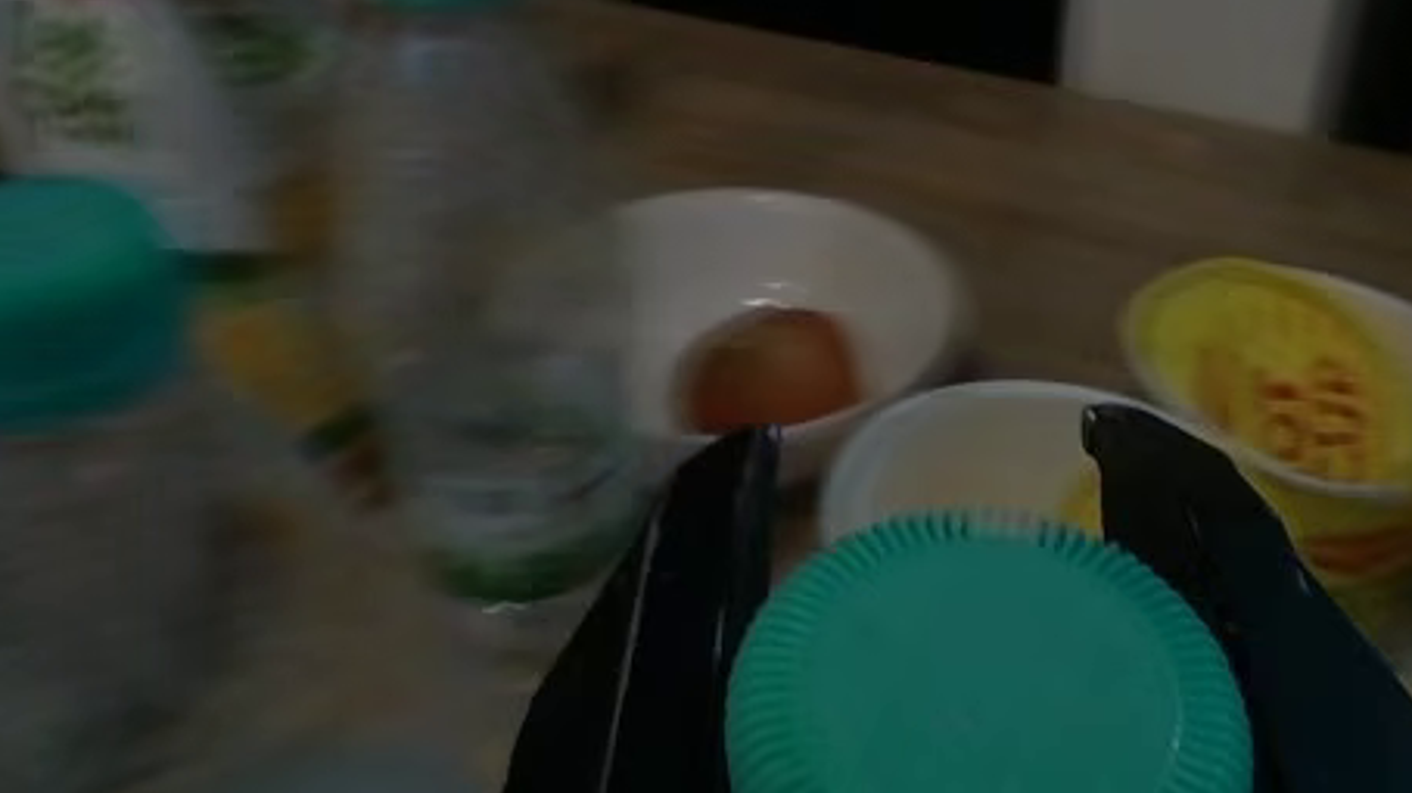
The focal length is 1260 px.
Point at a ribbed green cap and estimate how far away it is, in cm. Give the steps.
Location: (993, 744)
Edges: (729, 754), (1248, 754)
Apparent size = 1248 - 729 = 519 px
Physical size ≈ 2.7 cm
Depth = focal length × physical size / apparent size = 1260 × 2.7 / 519 = 6.6 cm
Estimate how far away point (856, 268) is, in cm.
46.9
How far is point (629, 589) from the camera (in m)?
0.08
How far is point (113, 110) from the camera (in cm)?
33.0
